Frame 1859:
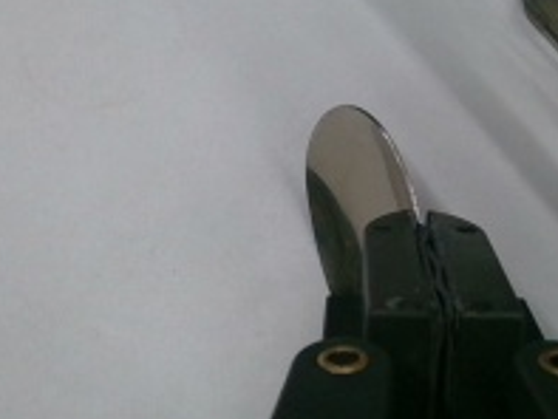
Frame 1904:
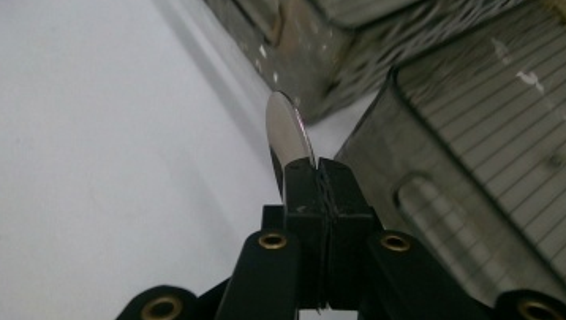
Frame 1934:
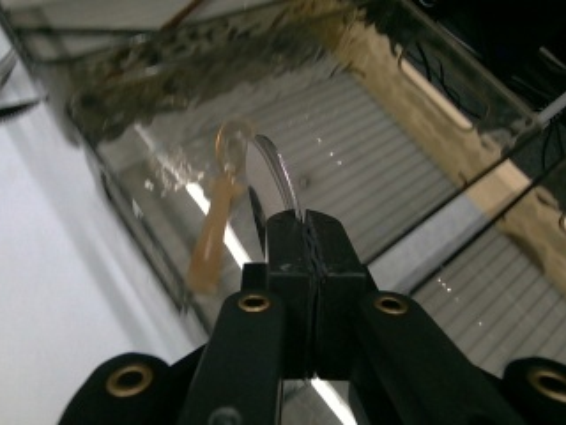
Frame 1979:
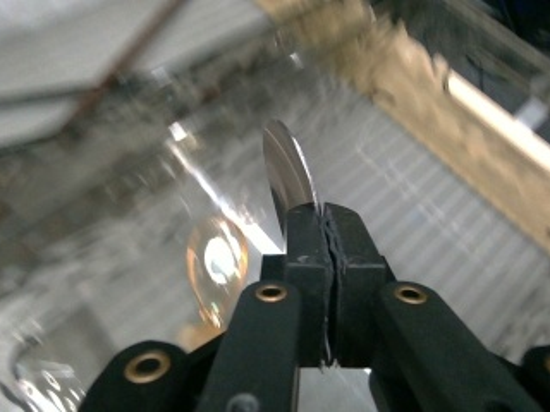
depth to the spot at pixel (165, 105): 8.9 inches
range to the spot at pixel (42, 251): 7.2 inches
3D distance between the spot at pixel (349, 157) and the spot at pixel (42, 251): 6.7 inches
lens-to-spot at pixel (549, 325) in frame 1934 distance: 11.2 inches
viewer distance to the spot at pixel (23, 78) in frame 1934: 10.7 inches
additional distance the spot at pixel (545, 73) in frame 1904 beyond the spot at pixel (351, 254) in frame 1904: 6.7 inches
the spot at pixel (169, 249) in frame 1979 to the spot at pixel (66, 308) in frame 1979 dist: 2.1 inches
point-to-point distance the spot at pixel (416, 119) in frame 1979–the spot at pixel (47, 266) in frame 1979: 8.8 inches
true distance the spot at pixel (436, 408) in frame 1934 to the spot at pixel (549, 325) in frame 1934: 11.6 inches
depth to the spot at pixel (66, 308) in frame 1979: 6.9 inches
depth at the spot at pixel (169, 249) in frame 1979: 7.4 inches
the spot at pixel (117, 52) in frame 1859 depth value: 6.0 inches
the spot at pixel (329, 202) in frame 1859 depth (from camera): 4.6 inches
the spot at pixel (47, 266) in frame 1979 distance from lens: 7.1 inches
